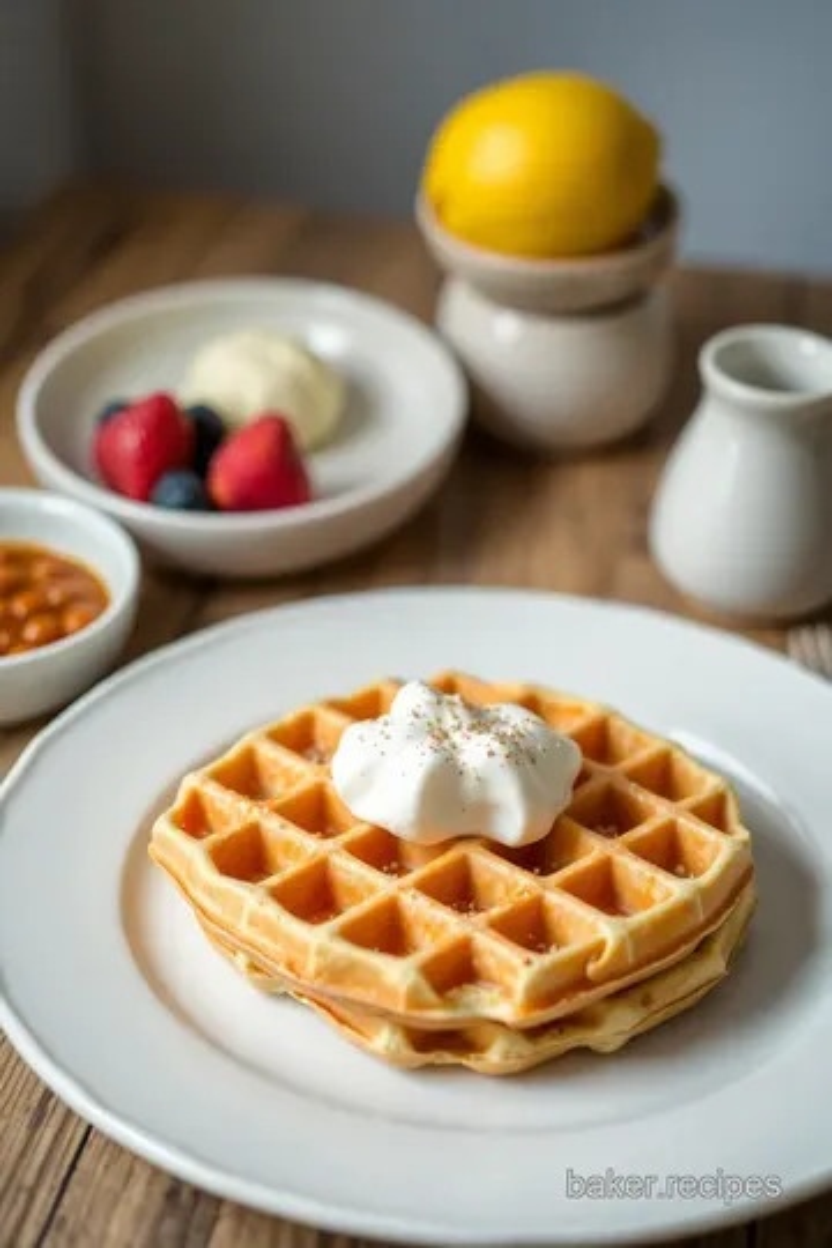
1. Determine whether the white ceramic jar at pixel (x=560, y=333) is narrower than 4 centimeters. (Y/N)
N
2. width of the yellow lemon at pixel (x=544, y=167)?
Roughly 6.3 centimeters
3. What's the range from the camera to the strawberry at pixel (x=142, y=444)?
Roughly 93.8 centimeters
